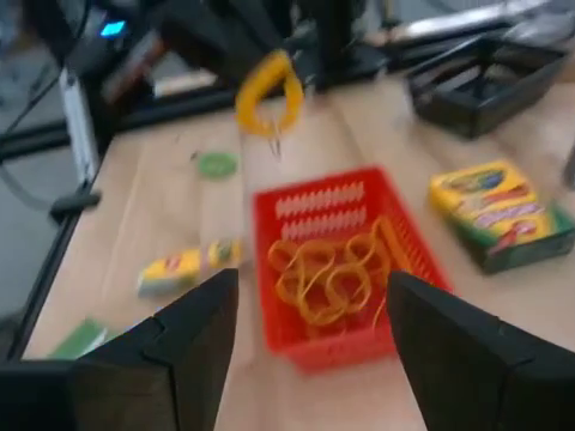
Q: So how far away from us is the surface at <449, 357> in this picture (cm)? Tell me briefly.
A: Roughly 7.5 cm from the viewpoint.
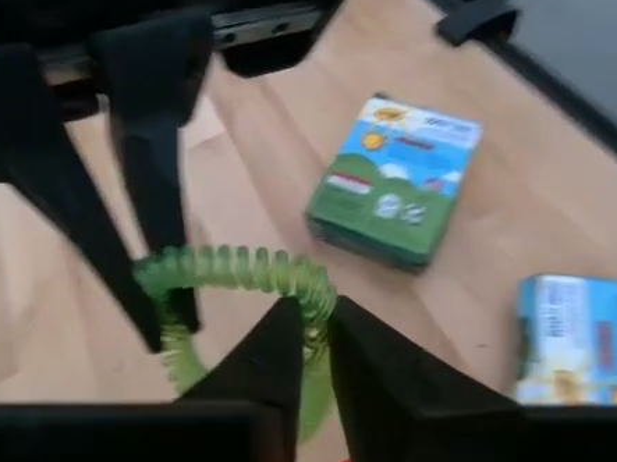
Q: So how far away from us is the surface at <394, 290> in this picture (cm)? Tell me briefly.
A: Roughly 25.8 cm from the viewpoint.
